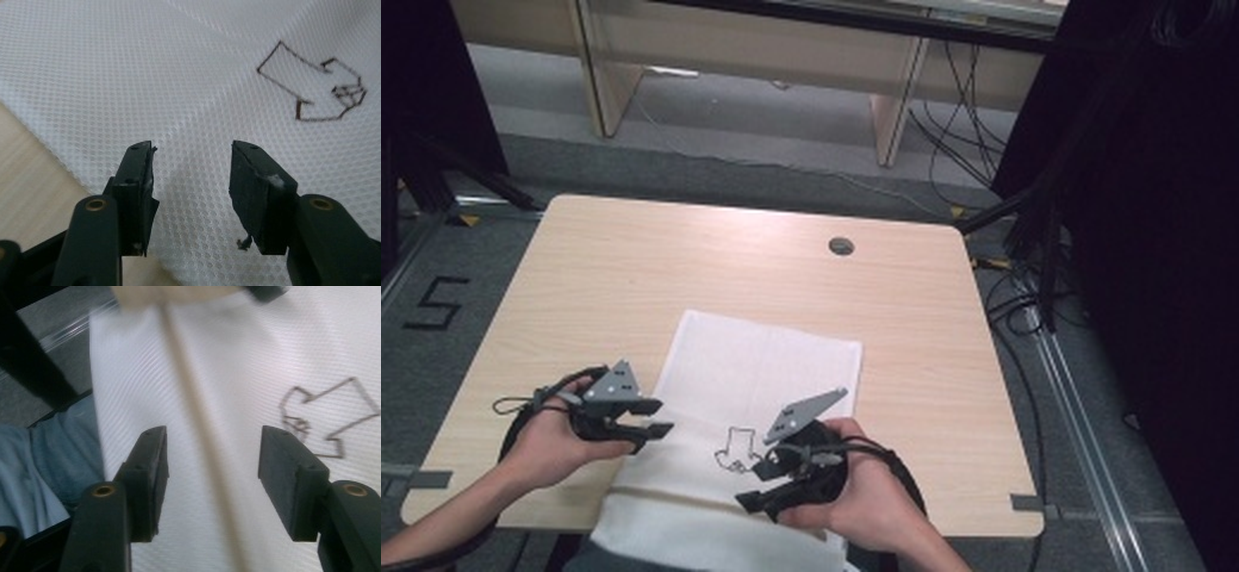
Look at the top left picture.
How far away does the drawn arrow near [312, 90] sit from the point where this was shot? In cm, please. Roughly is fine.
18

What distance is point [4, 216] from the camera at? In cm, please. Roughly is fine.
12

Identify whichever of point [183, 108] and point [236, 45] lies farther from the camera.
point [236, 45]

Which one's nearer, point [371, 61] or point [354, 154]?
point [354, 154]

Give the depth of point [210, 11] relative to the camera. In cm, please. Roughly is fine.
21

